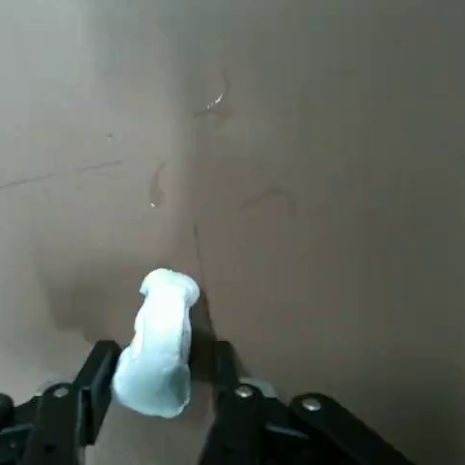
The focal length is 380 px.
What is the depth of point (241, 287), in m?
0.151
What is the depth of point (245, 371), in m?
0.157
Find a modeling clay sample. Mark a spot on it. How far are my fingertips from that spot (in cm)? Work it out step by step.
Where the fingertips would meet: at (165, 359), depth ≈ 15.6 cm
Modeling clay sample: at (157, 348), depth ≈ 12.7 cm
Forward = object depth − fingertip depth = 12.7 − 15.6 = -2.9 cm
Right of the fingertips ≈ -0.1 cm
Down from the fingertips ≈ -1.3 cm
Distance = √(forward² + right² + down²) = √((-2.9)² + (-0.1)² + (-1.3)²) = 3.2 cm
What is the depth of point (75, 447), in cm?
8.3
